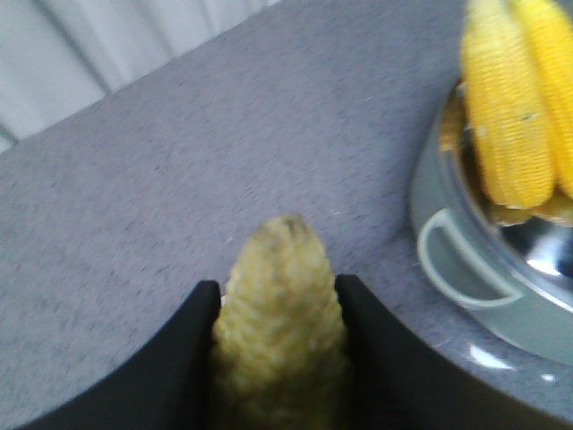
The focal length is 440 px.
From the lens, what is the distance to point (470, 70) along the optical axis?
29.1cm

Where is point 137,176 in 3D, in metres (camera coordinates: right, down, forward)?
(-0.160, -0.023, 0.510)

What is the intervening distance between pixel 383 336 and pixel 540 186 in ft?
0.93

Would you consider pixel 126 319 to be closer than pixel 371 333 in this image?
No

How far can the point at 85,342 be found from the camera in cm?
43.2

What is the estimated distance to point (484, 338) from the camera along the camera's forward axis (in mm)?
388

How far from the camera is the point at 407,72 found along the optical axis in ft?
1.72

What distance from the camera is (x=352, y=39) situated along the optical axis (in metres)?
0.56

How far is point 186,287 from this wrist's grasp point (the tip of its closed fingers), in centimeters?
33.5

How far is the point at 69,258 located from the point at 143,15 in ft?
0.94

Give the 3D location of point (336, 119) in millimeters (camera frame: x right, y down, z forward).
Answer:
(68, -89, 506)

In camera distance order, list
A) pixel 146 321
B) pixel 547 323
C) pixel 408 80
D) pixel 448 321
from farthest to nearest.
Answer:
1. pixel 408 80
2. pixel 146 321
3. pixel 448 321
4. pixel 547 323

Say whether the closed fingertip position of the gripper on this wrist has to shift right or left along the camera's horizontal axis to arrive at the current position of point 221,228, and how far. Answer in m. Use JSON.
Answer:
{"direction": "left", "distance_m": 0.058}

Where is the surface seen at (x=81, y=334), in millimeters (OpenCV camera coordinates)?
(-190, 134, 436)

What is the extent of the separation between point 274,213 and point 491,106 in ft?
0.78

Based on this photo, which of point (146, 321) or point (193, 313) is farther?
point (146, 321)

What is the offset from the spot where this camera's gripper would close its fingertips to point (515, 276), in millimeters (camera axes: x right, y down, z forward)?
(146, 18, 154)

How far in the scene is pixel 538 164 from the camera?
301mm

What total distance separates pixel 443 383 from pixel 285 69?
20.36 inches

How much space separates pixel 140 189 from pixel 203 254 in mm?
116

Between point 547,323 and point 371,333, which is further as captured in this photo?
point 547,323

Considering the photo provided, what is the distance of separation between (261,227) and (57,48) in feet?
1.59

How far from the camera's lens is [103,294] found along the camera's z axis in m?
0.45

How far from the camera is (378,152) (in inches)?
18.89

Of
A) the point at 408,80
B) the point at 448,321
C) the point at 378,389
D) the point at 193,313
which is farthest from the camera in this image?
the point at 408,80

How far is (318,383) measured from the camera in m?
0.07

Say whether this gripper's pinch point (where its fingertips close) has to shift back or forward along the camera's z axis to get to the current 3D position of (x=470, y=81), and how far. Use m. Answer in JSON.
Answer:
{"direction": "forward", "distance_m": 0.173}
